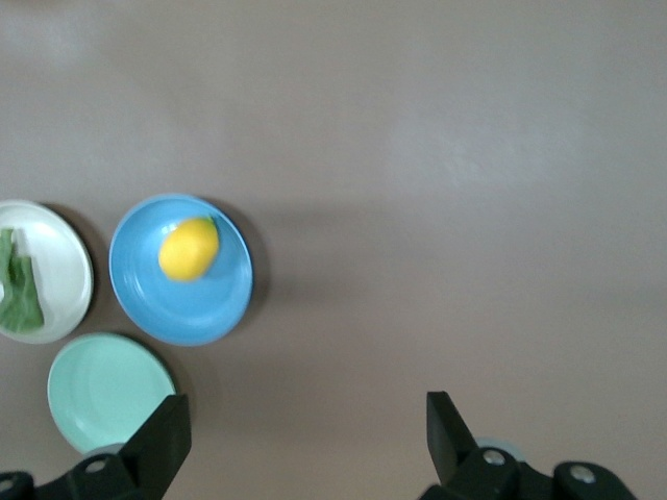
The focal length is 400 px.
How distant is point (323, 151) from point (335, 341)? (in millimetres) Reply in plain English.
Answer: The direct distance between point (335, 341) and point (323, 151) works out to 248 mm.
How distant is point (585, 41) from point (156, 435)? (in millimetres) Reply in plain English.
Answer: The direct distance between point (156, 435) and point (585, 41) works out to 544 mm.
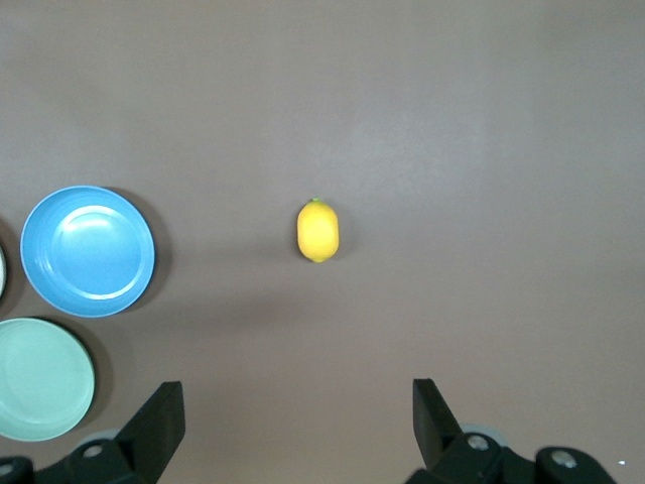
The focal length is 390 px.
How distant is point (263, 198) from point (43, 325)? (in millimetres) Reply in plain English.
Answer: The direct distance between point (43, 325) and point (263, 198) works out to 399 mm.
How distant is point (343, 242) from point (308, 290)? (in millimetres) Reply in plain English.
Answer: The direct distance between point (308, 290) and point (343, 242) works out to 93 mm.
